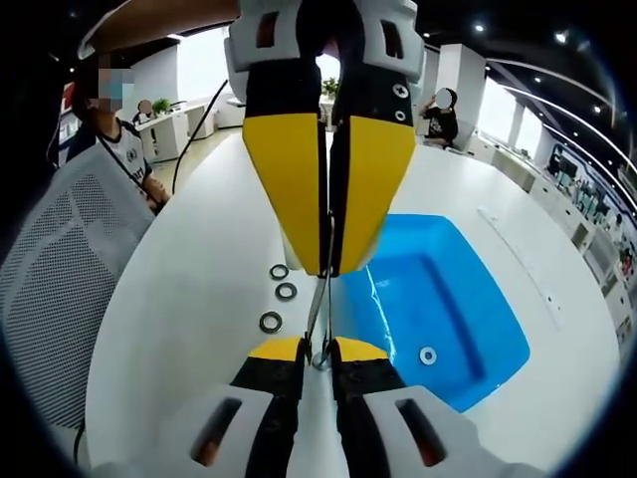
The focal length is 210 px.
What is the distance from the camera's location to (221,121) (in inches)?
141.02

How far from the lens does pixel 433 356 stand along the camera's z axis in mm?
135

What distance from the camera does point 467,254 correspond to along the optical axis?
0.538ft

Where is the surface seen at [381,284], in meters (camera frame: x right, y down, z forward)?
(0.057, 0.039, 0.190)

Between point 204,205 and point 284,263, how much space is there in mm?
168

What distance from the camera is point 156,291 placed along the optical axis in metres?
0.159

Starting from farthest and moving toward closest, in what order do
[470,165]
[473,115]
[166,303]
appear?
[473,115], [470,165], [166,303]

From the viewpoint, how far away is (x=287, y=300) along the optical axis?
0.174 metres

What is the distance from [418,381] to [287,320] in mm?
115

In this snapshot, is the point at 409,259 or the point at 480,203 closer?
the point at 409,259

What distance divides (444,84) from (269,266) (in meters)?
4.568

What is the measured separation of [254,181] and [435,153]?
623 mm

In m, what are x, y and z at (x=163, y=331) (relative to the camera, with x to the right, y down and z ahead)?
(-0.135, 0.075, 0.132)

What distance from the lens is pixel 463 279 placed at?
6.56 inches

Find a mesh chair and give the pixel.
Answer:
[71, 290]

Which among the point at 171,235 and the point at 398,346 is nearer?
the point at 398,346

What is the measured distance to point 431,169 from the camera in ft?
1.525

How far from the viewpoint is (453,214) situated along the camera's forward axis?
307 mm
